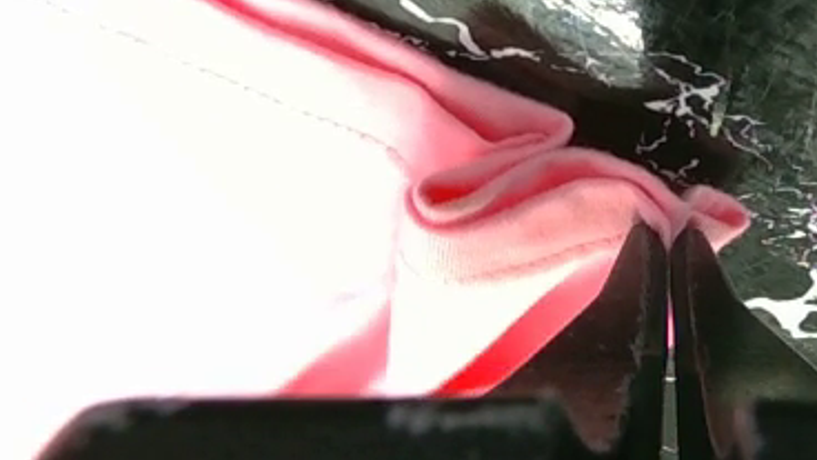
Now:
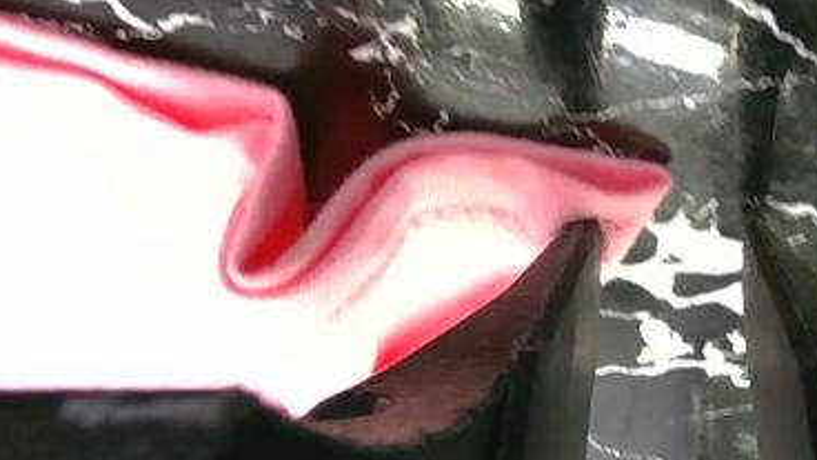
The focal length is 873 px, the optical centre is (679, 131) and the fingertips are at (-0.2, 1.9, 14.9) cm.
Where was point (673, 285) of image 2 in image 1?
[802, 321]
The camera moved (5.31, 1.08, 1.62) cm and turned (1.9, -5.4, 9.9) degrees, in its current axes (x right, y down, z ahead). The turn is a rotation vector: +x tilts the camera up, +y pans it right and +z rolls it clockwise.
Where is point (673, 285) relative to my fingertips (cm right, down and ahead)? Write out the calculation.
Same point in image 1: (802, 321)
Lens distortion: small
Corrected for the turn = (802, 321) rotated by (-1.9, 5.4, -9.9) degrees = (923, 324)
Parallax in x = 923 - 673 = 250 px
Pixels from centre = 923 - 679 = 244 px
Depth = (focal length × move right - pixels from centre × move ahead) / parallax = (873 × 5.31 - 244 × 1.62) / 250 = (4635.63 - 395.28) / 250 = 4240.35 / 250 = 17.0 cm
Right of the camera = (x - centre x) × depth / focal length = (673 - 679) × 17.0 / 873 = -0.1 cm
Down from the camera = (y - centre y) × depth / focal length = (285 - 131) × 17.0 / 873 = 3.0 cm
From the fingertips = (right, down, depth) - fingertips = (-0.1, 3.0, 17.0) - (-0.2, 1.9, 14.9) = (0.1, 1.1, 2.1) cm
Would the fingertips close on that exact spot? no
